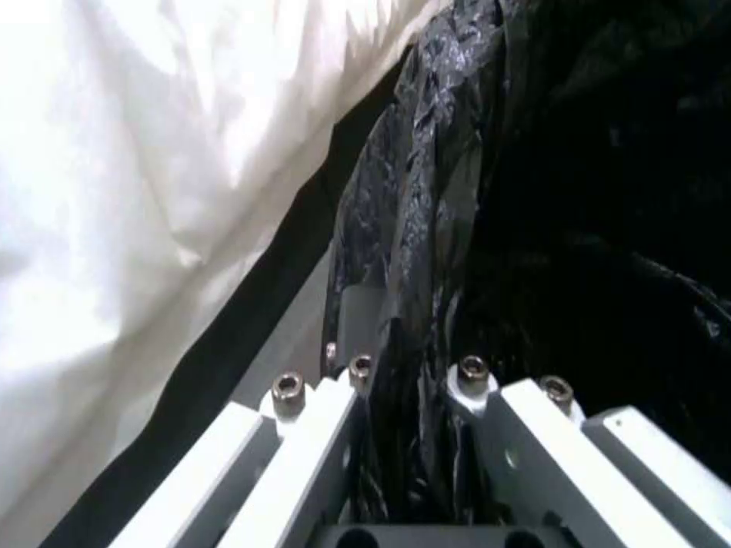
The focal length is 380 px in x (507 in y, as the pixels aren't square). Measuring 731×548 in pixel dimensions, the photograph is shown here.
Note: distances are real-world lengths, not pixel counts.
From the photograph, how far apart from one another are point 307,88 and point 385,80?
0.267 m

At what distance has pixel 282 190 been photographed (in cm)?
37.2

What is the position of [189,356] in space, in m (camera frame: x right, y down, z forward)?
(-0.153, 0.054, 0.326)

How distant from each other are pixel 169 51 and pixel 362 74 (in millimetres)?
263

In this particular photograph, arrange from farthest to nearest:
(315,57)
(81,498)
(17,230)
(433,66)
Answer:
(315,57) > (81,498) > (17,230) > (433,66)

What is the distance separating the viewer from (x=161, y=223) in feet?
0.825

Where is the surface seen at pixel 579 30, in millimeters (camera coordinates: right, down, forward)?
(77, -65, 134)

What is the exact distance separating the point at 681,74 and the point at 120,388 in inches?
12.23

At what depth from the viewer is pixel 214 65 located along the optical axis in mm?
279

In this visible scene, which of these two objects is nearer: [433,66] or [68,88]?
[433,66]

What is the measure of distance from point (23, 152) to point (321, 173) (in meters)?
0.324

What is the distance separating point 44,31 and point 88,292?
103mm

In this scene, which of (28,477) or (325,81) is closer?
(28,477)

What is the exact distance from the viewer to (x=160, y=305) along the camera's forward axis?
0.840 ft

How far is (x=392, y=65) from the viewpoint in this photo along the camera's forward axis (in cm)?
55.2

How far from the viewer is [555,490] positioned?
0.069m

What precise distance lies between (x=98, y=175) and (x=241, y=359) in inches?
8.00

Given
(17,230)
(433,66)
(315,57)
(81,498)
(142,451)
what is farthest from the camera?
(315,57)

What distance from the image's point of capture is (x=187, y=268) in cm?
27.7

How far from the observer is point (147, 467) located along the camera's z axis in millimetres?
301

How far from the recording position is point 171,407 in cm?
31.5

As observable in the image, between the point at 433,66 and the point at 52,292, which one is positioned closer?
the point at 433,66

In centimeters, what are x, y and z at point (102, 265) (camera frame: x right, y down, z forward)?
(-15.1, -0.4, 21.5)
